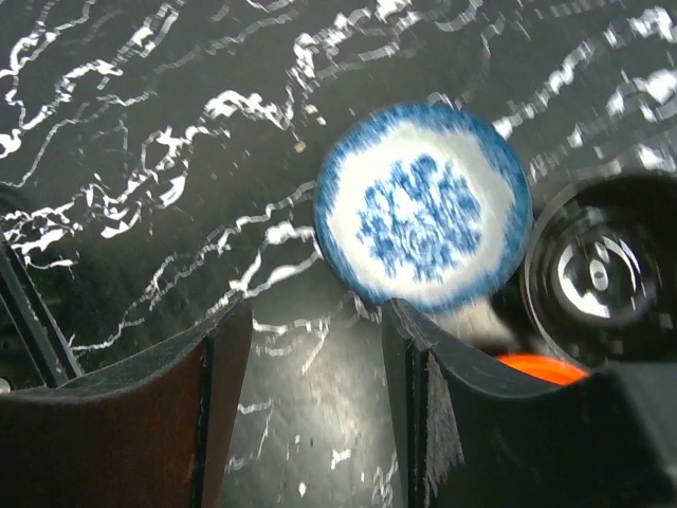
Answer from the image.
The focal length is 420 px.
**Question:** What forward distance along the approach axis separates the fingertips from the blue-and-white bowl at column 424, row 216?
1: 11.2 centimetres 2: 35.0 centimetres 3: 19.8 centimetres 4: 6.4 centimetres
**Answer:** 1

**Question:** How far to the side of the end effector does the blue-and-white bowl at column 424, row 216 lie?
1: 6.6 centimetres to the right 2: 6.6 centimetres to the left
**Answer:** 1

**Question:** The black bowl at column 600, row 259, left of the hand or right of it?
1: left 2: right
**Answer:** 2

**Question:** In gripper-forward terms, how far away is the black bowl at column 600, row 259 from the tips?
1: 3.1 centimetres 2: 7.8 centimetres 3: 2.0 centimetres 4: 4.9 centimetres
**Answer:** 2

